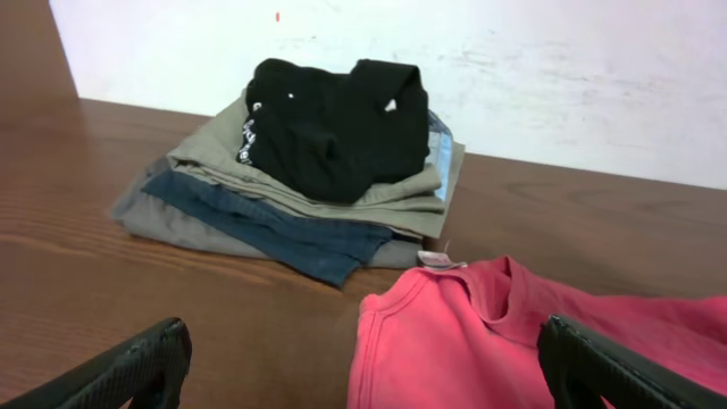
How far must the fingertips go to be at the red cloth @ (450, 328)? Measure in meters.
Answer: 0.199 meters
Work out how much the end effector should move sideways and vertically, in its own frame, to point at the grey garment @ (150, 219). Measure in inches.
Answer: left by 7.9 inches, down by 3.5 inches
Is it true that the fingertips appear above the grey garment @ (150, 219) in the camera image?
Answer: no
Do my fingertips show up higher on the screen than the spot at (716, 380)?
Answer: yes
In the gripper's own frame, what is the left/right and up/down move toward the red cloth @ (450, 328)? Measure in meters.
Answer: right by 0.063 meters, down by 0.132 meters
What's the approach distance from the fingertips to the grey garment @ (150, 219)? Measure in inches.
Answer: 9.0 inches
